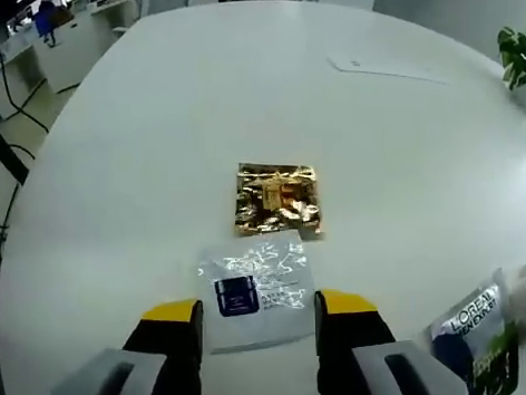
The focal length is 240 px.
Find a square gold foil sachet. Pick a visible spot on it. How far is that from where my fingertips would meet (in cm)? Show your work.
Where the fingertips would meet: at (252, 276), depth ≈ 12.4 cm
Square gold foil sachet: at (276, 200), depth ≈ 17.7 cm
Ahead = object depth − fingertip depth = 17.7 − 12.4 = 5.3 cm
Right of the fingertips ≈ 1.7 cm
Down from the fingertips ≈ -3.9 cm
Straight-line distance = √(ahead² + right² + down²) = √(5.3² + 1.7² + (-3.9)²) = 6.8 cm
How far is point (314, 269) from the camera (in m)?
0.15
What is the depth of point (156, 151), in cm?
21.0
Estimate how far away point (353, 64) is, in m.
0.32
